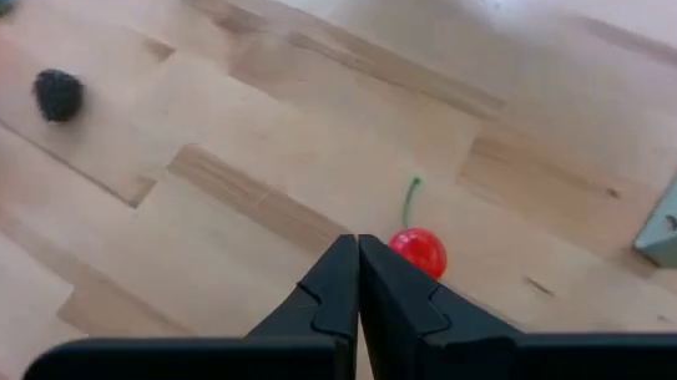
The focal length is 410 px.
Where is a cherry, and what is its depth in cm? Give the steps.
Pixel: (419, 251)
Edges: (399, 232), (447, 266)
Apparent size = sqrt((447 - 399)^2 + (266 - 232)^2) = 59 px
Actual size: about 2.4 cm
Distance = focal length * actual size / apparent size = 410 * 2.4 / 59 = 16.7 cm
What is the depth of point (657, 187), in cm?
18.9
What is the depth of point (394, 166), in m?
0.200
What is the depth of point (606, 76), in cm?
21.2
